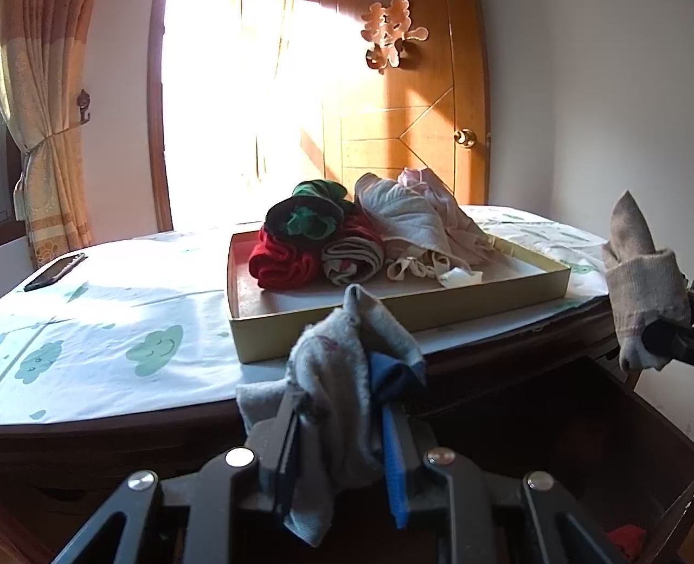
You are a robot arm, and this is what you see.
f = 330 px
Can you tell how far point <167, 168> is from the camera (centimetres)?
106.0 cm.
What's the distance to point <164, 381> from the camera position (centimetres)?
17.3 cm.
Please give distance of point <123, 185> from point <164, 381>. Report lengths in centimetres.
110.6 cm.
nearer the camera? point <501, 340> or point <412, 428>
Point <412, 428>.
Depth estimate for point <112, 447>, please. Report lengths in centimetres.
13.7 cm.
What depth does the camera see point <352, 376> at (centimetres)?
10.9 cm.
